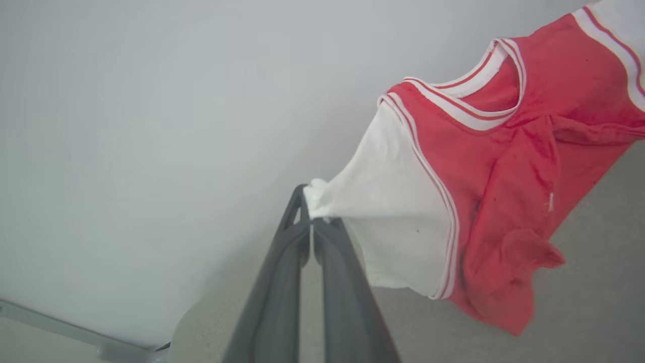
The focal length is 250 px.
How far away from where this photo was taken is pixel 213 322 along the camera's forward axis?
0.401 metres

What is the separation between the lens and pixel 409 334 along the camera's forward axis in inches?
11.36

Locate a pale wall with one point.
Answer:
(151,126)

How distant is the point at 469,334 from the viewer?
0.269m

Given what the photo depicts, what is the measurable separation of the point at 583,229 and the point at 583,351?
156mm

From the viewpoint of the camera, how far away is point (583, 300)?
0.825ft

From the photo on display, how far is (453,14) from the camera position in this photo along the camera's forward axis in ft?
1.396

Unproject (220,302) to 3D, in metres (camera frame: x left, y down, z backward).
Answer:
(0.181, 0.229, -0.428)

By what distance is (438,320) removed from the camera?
0.949ft

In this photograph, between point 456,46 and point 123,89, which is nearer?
point 123,89

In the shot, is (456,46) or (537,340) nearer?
(537,340)

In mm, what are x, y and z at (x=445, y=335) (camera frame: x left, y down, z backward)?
(-142, 188, -276)

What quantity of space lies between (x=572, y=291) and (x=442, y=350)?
0.164 meters

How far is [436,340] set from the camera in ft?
0.905

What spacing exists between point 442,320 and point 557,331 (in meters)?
0.115

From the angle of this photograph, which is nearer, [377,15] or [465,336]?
[465,336]

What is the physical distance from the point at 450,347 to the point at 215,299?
1.247ft

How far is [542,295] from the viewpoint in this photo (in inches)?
10.61
